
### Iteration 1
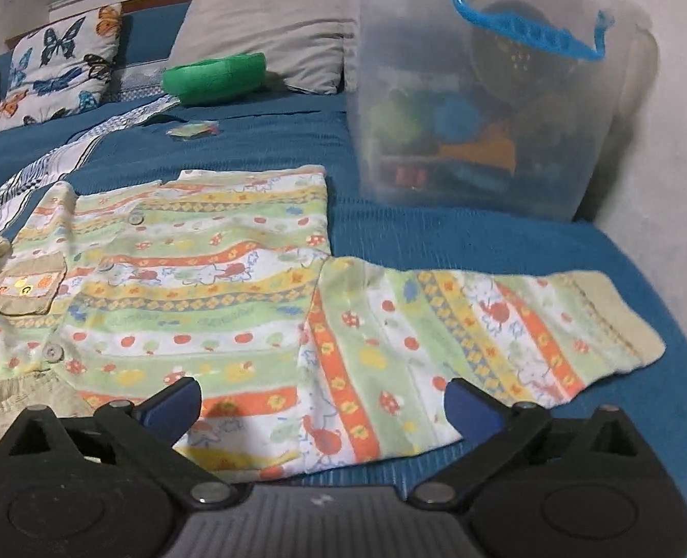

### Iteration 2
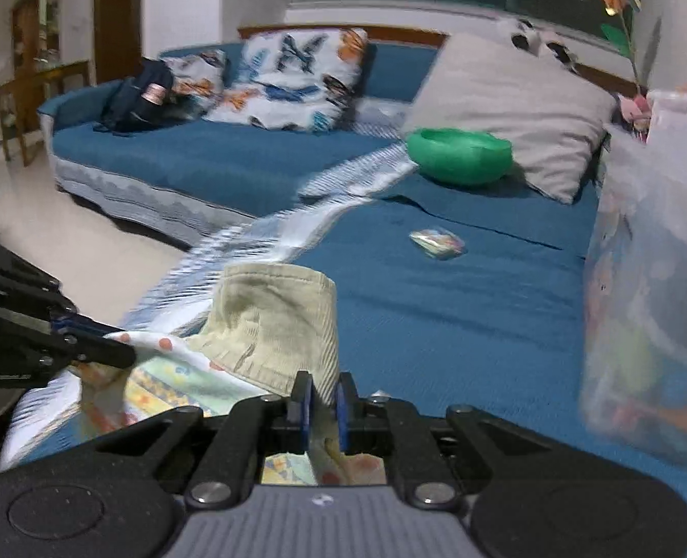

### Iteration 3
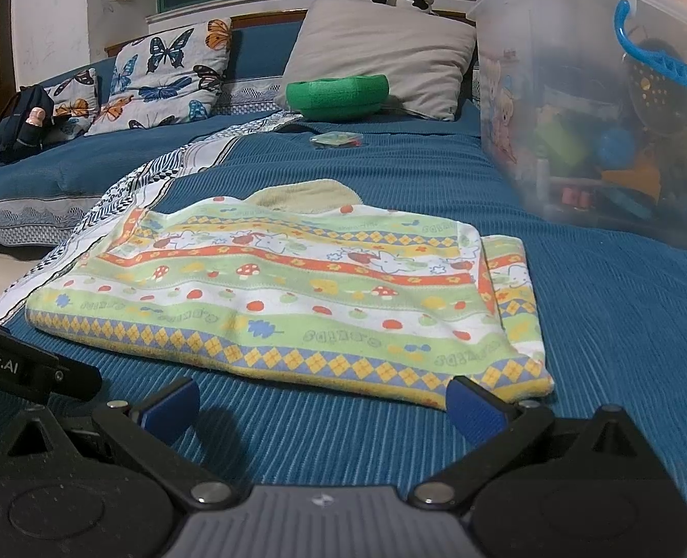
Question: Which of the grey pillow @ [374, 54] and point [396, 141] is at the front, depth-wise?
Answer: That would be point [396, 141].

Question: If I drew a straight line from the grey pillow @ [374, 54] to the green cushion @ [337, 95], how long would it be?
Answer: My estimate is 34.3 cm.

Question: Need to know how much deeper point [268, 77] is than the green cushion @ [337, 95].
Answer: Point [268, 77] is farther by 47.6 cm.

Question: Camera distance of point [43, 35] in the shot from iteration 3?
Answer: I'd say 133.8 cm.

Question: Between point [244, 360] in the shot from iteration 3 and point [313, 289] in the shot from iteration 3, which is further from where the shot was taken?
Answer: Point [313, 289] in the shot from iteration 3 is the farther one.

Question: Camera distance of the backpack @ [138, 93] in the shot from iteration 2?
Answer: Approximately 124.3 cm.

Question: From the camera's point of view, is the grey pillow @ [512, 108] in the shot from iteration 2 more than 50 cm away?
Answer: Yes

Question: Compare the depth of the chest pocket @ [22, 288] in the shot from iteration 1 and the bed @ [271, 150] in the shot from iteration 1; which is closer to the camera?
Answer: The chest pocket, by the look of it.

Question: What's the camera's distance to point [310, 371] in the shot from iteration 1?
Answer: 17.2 cm.

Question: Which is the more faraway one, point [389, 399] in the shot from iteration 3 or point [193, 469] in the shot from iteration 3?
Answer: My answer is point [389, 399] in the shot from iteration 3.

